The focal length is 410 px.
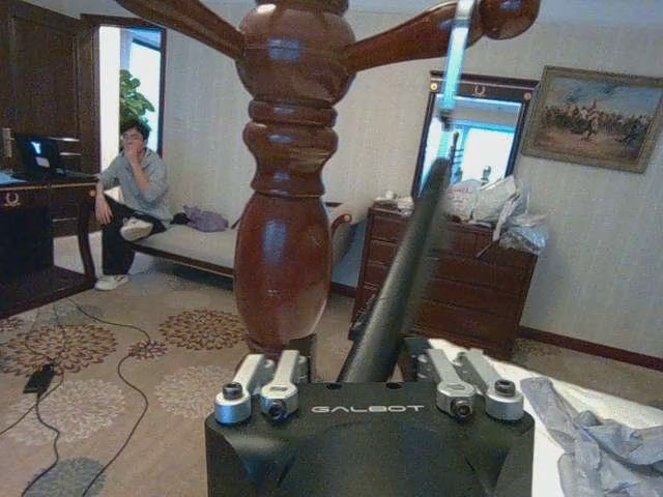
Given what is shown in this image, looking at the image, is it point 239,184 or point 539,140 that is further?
point 239,184

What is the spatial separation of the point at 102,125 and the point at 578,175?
170.12 inches

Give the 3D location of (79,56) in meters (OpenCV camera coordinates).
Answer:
(-2.377, -1.846, 3.775)

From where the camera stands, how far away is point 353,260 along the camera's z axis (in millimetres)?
3487

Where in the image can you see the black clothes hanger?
(399,285)

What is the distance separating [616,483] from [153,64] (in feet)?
14.15

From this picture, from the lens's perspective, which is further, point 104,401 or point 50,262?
point 50,262

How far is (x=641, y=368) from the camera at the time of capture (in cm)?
302.7

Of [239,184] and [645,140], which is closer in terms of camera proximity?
[645,140]

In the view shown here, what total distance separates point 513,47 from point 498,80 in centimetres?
24.7

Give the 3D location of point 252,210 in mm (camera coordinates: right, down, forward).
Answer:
(-64, -34, 322)

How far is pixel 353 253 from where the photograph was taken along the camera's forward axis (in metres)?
3.47

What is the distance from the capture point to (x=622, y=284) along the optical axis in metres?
2.98

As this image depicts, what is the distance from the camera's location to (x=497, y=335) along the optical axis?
2.83 m

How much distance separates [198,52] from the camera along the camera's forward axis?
3.54 metres

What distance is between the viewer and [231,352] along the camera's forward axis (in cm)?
244.6

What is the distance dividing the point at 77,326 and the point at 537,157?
10.791 ft

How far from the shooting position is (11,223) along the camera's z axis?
251.5cm

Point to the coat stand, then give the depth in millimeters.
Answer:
[281, 198], 312 millimeters
